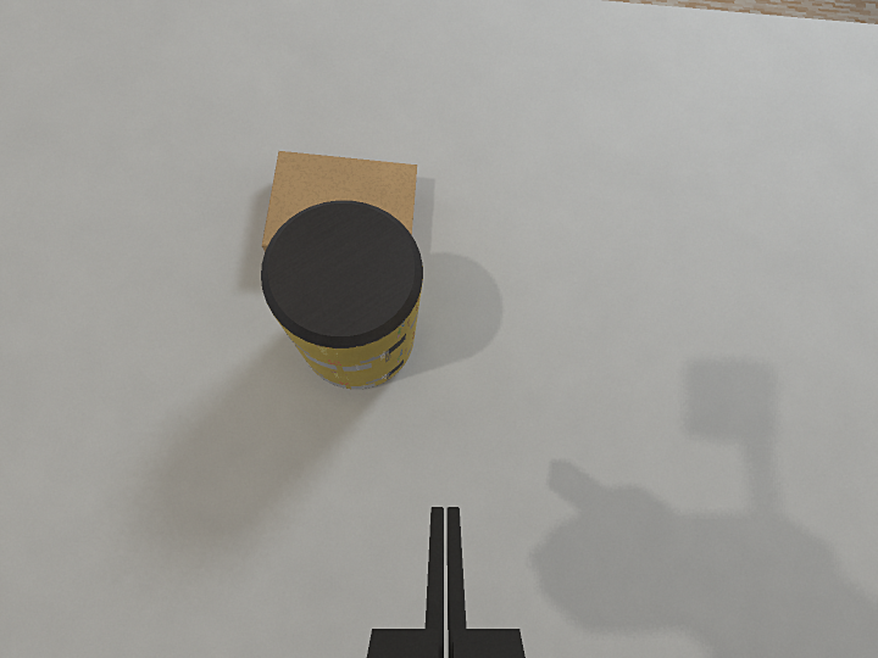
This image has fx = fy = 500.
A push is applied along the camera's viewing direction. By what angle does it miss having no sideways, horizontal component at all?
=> 18°.
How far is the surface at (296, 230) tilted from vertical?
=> 90°.
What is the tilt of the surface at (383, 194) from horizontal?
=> 0°.
